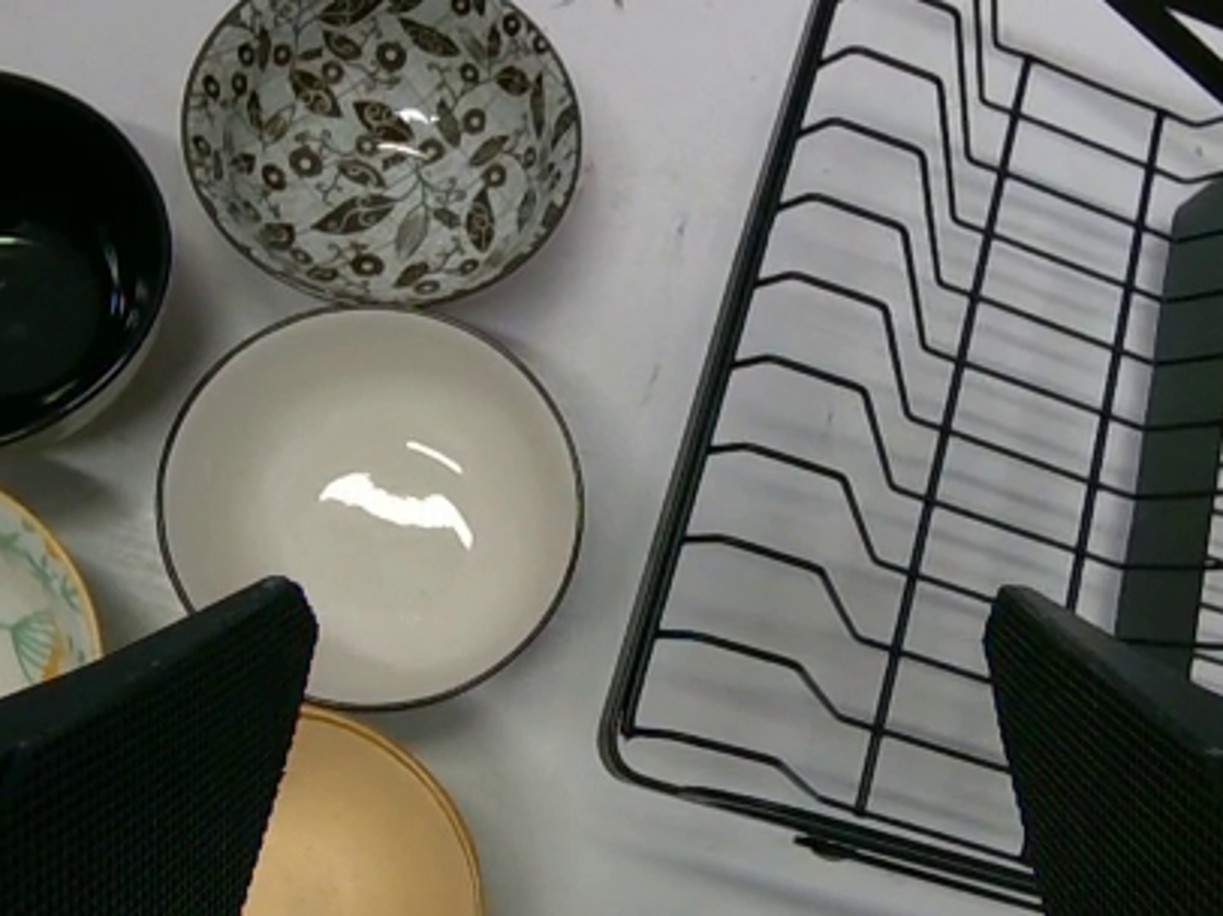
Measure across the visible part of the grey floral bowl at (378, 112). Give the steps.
Real span ≈ 11.7 cm
Opposite edges: (185, 131), (579, 131)
Span in the image = 579 - 185 = 394 px
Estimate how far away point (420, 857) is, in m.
0.33
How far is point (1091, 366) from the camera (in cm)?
45.1
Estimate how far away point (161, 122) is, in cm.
40.2
